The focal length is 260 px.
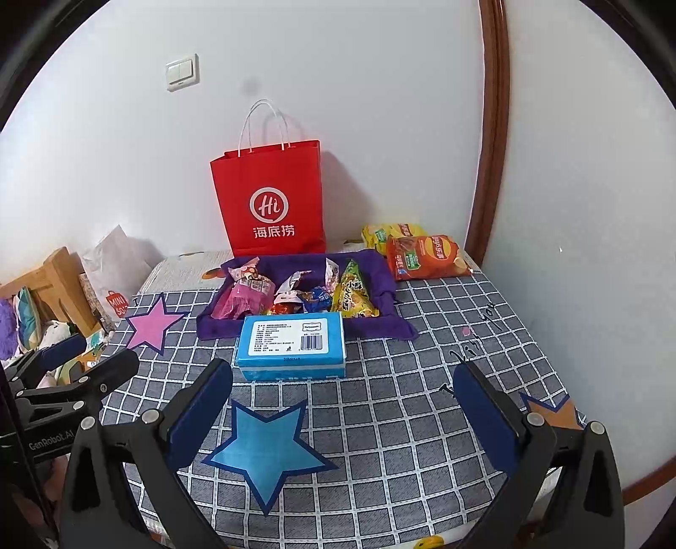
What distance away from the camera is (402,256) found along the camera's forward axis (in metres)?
0.550

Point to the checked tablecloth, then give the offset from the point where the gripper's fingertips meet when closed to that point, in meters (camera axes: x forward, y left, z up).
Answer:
[402,422], offset (0.182, -0.077, -0.145)

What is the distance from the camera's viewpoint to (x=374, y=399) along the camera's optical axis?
13.62 inches

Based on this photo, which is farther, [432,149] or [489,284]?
[432,149]

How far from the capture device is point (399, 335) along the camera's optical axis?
43.1 centimetres

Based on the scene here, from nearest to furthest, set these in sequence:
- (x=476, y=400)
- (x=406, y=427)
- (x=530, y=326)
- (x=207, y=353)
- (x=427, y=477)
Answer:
(x=476, y=400), (x=427, y=477), (x=406, y=427), (x=207, y=353), (x=530, y=326)

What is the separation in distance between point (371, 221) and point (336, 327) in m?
0.415

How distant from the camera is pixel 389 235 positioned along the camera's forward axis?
23.69 inches

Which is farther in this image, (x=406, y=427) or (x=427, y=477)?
(x=406, y=427)

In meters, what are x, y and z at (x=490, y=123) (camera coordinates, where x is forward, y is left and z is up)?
(0.519, -0.398, 0.443)

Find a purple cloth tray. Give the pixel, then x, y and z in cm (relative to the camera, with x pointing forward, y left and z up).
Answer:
(376, 270), at (53.8, -6.8, 3.5)

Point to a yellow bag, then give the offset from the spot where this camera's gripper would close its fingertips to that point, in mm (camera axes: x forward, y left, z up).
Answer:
[391,232], offset (494, -116, 171)

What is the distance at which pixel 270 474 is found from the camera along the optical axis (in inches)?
9.90

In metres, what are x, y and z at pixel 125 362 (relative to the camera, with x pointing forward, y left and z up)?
(0.113, 0.134, -0.046)

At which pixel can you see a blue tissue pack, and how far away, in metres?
(294, 344), 0.356 metres

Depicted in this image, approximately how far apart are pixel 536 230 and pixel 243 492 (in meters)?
0.764

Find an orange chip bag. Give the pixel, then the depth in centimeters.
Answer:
[427,257], 55.0 centimeters

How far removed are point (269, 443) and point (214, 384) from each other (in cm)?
26.0

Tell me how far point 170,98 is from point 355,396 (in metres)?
0.768

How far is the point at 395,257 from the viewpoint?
1.803 ft

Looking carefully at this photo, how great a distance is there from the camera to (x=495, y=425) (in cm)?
7.0

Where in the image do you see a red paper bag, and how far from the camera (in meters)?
[271,198], 0.509 meters

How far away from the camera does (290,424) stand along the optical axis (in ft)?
1.027
